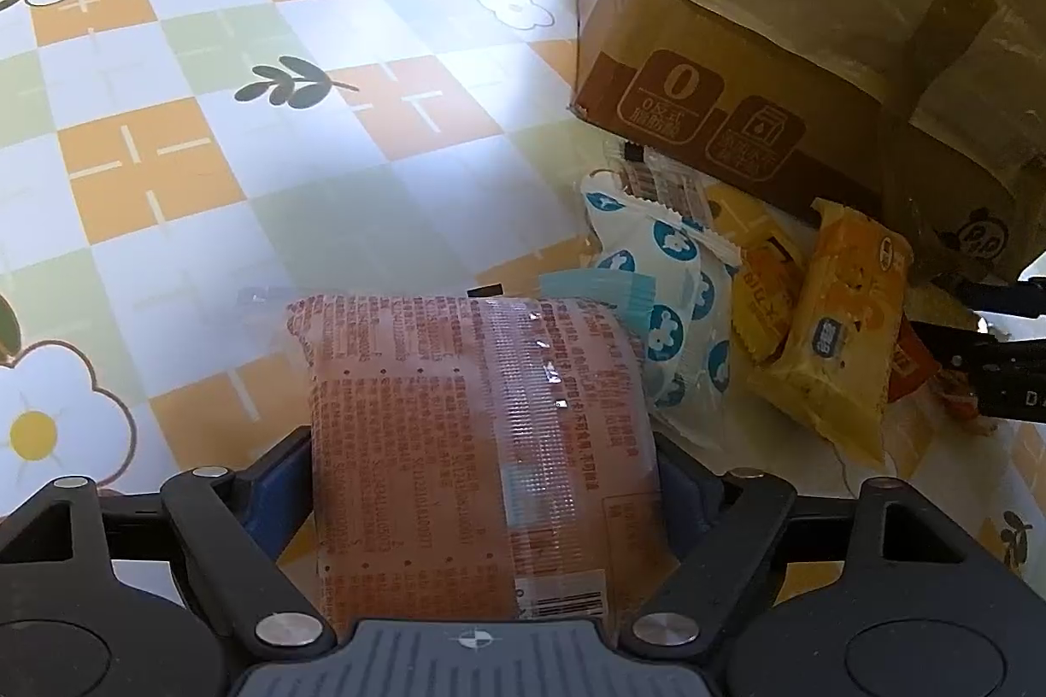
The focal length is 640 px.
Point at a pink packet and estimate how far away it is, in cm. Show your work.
Position in the image: (479, 447)
Edges: (314, 473), (652, 436)
Size in pixels = √((652 − 314)² + (473 − 436)²) = 340 px
True size ≈ 7.0 cm
Distance from the camera = focal length × true size ÷ size in pixels = 640 × 7.0 ÷ 340 = 13.2 cm
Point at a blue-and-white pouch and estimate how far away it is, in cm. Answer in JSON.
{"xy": [669, 301], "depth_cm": 19.0}
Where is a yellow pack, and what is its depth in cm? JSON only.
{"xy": [831, 336], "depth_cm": 19.9}
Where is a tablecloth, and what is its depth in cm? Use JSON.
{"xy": [164, 73], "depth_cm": 21.9}
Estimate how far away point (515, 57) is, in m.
0.293
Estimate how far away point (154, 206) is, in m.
0.187
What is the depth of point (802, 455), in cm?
21.5
